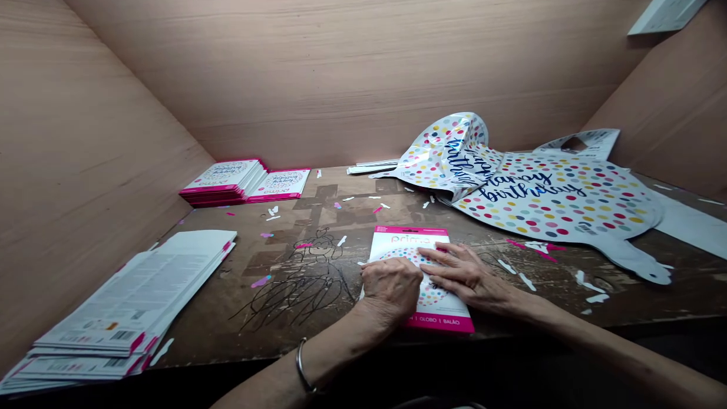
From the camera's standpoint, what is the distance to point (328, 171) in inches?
24.59

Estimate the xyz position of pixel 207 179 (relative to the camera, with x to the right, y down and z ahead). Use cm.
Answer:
(-41.6, -9.0, 52.0)

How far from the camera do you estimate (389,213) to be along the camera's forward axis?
42.0 centimetres

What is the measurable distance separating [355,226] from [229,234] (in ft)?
0.87

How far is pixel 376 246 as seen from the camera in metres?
0.33

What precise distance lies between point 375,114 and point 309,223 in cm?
43.3

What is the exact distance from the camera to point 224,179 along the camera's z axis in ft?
1.68

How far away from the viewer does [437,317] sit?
0.744 ft

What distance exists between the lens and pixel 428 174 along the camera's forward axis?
20.77 inches

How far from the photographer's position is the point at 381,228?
364mm

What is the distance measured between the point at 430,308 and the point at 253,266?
309 millimetres

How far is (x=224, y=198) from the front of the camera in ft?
1.60

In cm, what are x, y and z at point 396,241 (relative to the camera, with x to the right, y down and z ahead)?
(6.1, 9.0, 33.6)

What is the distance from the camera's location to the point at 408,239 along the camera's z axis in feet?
1.11

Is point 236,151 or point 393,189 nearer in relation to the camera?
point 393,189

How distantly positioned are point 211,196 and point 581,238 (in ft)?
2.59

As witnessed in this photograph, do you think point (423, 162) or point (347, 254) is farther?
point (423, 162)

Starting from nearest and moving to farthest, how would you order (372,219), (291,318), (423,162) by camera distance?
1. (291,318)
2. (372,219)
3. (423,162)

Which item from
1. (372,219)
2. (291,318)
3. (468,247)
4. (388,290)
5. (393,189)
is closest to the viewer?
(388,290)

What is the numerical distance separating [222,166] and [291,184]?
8.32 inches

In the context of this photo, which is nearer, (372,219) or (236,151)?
(372,219)

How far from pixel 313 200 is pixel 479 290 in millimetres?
418

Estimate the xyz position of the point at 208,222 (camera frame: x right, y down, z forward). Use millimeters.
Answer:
(-370, 56, 467)
